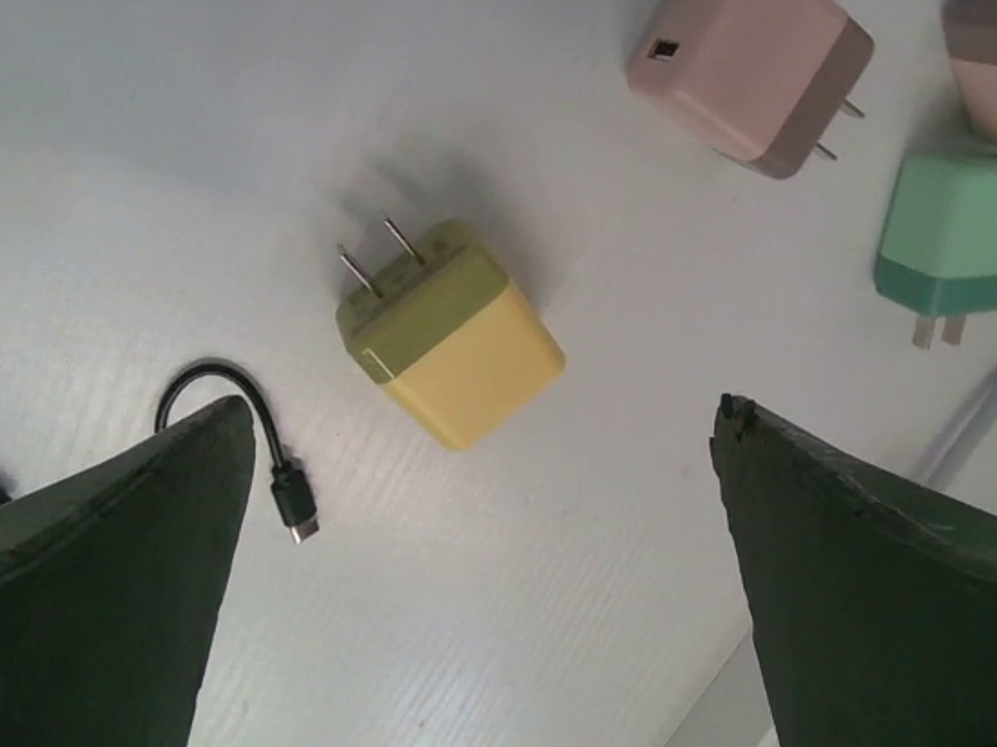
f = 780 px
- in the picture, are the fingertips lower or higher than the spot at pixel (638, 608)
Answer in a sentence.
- In the picture, the fingertips appear higher than the spot at pixel (638, 608).
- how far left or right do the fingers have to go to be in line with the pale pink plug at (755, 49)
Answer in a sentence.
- To be in line with the pale pink plug at (755, 49), the fingertips should slide 6.3 cm to the right.
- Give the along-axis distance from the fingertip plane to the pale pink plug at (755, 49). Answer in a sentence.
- Projected onto the approach axis, the distance from the fingertips to the pale pink plug at (755, 49) comes to 8.0 cm.
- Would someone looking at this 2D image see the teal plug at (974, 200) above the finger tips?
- Yes.
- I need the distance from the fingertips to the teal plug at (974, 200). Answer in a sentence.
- From the fingertips, the distance to the teal plug at (974, 200) comes to 16.4 cm.
